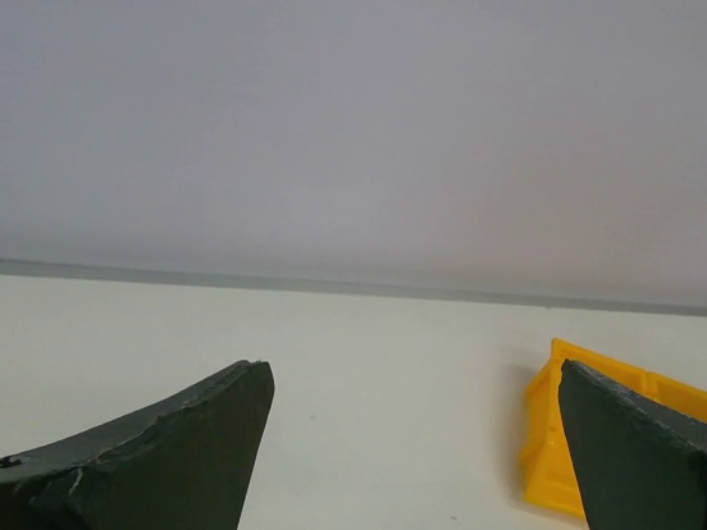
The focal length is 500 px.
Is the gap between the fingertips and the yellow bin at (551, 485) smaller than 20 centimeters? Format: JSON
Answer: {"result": false}
